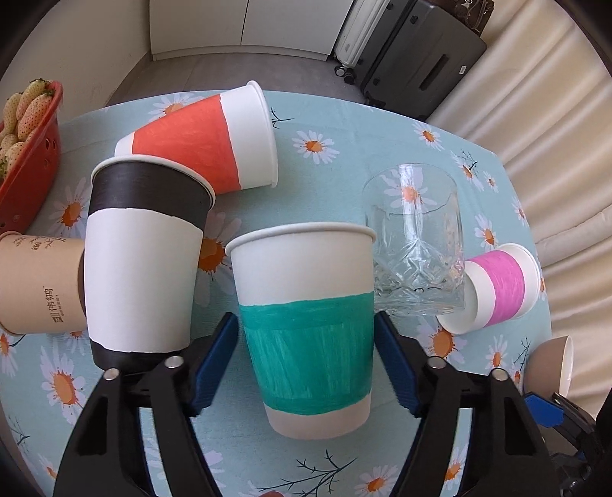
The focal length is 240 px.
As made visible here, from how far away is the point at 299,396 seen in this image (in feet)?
0.270

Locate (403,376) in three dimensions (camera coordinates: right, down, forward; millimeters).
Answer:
(36, 45, 75)

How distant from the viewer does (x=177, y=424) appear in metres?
0.045

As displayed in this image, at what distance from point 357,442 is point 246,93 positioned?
0.768 feet

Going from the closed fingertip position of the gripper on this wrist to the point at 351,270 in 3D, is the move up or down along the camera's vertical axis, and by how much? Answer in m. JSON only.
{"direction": "up", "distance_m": 0.029}

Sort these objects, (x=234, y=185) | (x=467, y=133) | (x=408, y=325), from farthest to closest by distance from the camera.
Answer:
(x=467, y=133)
(x=408, y=325)
(x=234, y=185)

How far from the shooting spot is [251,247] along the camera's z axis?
0.293ft

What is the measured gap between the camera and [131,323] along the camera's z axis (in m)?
0.073

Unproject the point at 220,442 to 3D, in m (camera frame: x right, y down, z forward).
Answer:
(-0.054, 0.117, 0.106)

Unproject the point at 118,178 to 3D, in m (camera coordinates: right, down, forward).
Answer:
(-0.080, -0.033, 0.072)

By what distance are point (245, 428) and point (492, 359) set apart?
0.816 ft

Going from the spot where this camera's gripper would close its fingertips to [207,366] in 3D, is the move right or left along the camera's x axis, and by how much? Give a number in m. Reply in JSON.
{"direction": "left", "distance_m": 0.036}

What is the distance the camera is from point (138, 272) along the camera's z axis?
0.076 m

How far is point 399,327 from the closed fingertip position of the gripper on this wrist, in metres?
0.079

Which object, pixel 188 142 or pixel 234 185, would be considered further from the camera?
pixel 234 185

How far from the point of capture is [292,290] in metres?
0.084

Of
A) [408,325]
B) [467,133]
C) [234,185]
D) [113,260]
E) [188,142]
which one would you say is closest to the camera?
[113,260]

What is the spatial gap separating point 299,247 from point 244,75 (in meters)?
1.142

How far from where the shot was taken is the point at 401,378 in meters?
0.076

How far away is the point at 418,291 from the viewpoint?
4.48 inches

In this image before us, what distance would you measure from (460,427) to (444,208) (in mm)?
209

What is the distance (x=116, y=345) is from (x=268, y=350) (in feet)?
0.213

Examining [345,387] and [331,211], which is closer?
[345,387]

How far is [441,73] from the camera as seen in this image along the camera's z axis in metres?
0.651

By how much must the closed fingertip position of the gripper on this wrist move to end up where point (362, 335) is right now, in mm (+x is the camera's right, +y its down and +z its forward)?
(23, -2, -39)

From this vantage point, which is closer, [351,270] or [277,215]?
[351,270]

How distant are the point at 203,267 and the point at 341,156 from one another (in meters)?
0.150
